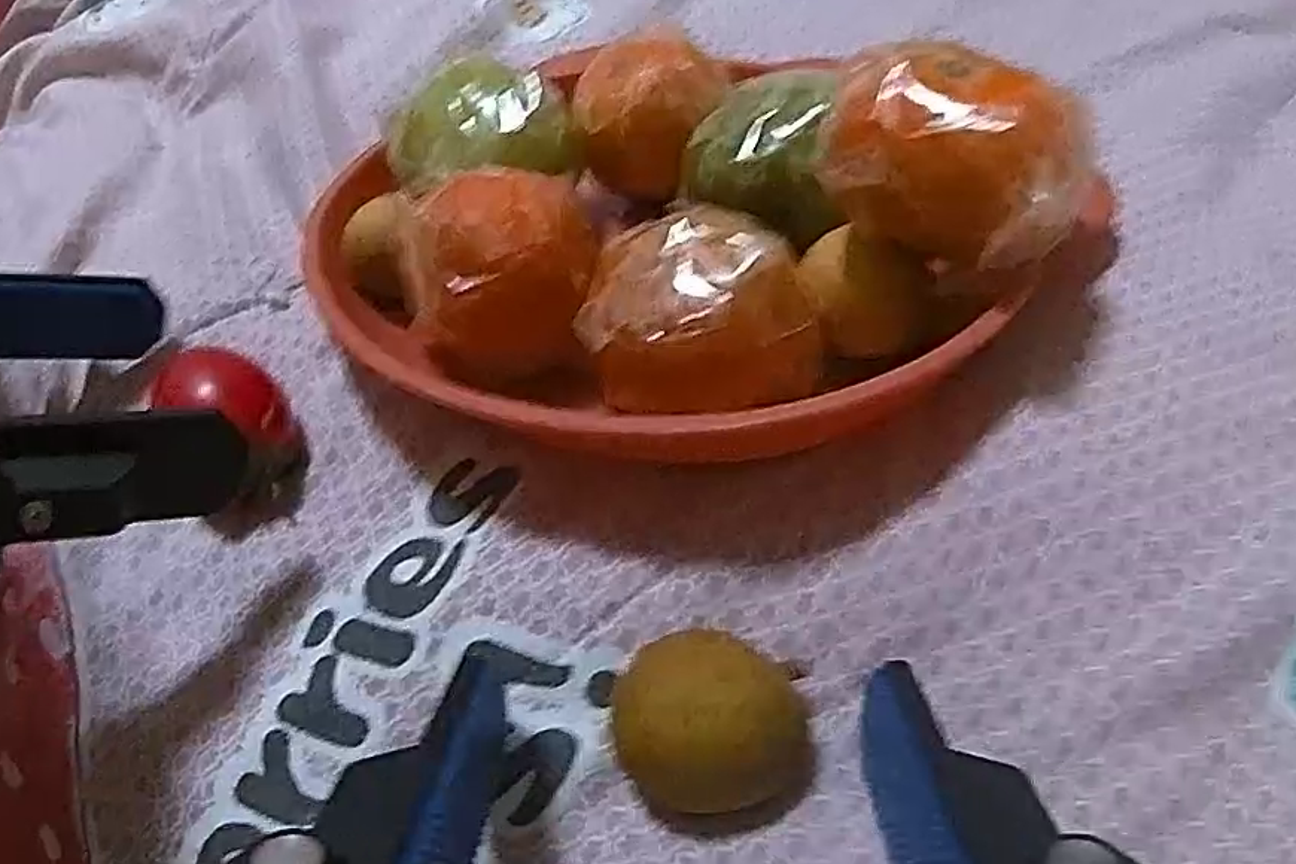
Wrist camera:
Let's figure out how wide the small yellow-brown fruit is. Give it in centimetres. ~2.6 centimetres
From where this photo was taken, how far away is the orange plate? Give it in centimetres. ~12.4 centimetres
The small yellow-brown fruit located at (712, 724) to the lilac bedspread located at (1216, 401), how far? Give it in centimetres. ~10.0 centimetres
